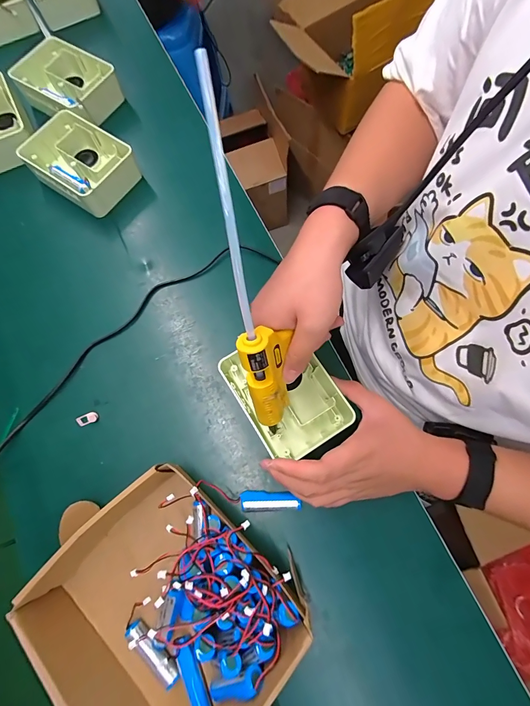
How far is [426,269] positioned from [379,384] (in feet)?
0.667

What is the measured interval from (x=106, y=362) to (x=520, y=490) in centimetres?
49.1

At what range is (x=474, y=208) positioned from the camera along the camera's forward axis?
0.253 metres

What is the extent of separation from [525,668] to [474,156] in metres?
0.890

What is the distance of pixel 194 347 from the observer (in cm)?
45.1

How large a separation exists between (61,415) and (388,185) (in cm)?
47.0

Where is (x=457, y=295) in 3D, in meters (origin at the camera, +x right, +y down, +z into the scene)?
(0.183, -0.054, 0.320)

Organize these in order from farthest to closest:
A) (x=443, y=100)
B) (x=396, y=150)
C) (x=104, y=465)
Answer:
(x=104, y=465), (x=396, y=150), (x=443, y=100)

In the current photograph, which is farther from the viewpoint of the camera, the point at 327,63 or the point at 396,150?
the point at 327,63

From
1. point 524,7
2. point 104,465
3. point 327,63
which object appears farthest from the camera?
point 327,63

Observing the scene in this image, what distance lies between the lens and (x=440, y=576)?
1.245 feet

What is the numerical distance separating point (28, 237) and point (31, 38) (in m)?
0.444

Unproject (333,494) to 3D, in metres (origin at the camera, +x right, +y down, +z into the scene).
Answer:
(0.071, 0.146, 0.348)

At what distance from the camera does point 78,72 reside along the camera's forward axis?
58.1 centimetres

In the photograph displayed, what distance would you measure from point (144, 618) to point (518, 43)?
0.565 metres

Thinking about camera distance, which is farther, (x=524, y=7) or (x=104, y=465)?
(x=104, y=465)

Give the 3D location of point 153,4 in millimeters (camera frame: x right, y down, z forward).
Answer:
(-311, -978, 946)

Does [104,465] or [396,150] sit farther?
[104,465]

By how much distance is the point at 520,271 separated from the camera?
0.248 m

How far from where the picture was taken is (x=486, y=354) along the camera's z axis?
301mm

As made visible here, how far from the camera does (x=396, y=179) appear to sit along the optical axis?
0.370 metres

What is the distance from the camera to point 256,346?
0.297 meters

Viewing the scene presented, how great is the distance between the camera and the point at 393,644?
0.350 metres
